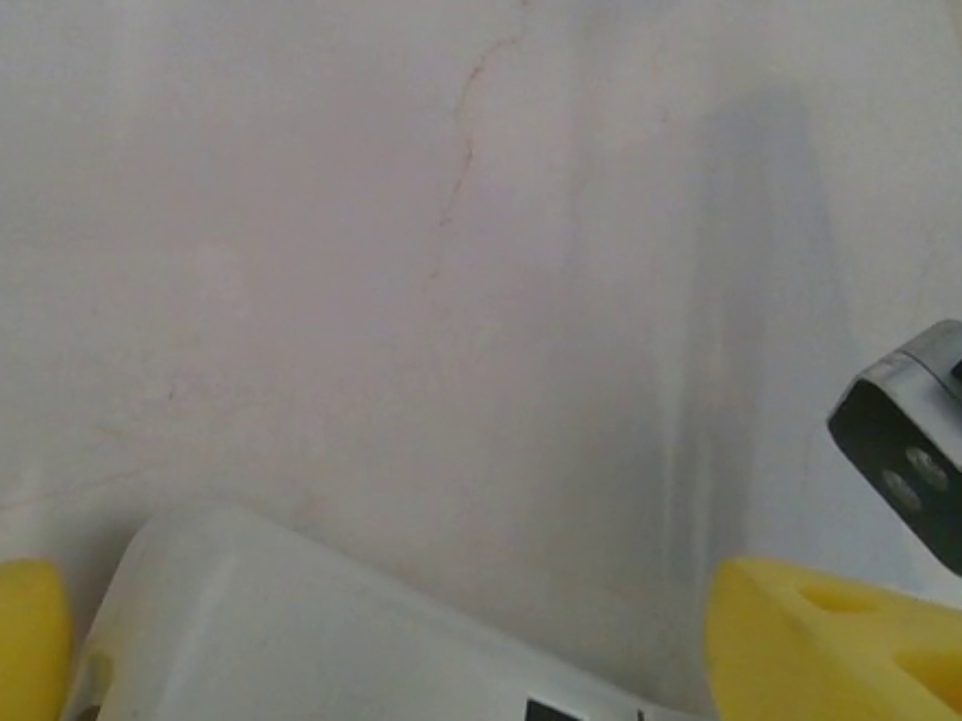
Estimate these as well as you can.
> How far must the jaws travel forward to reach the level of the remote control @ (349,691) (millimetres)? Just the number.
5
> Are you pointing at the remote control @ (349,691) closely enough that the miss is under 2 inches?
yes
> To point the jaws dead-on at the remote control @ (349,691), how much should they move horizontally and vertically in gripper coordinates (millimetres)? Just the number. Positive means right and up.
(-5, -20)
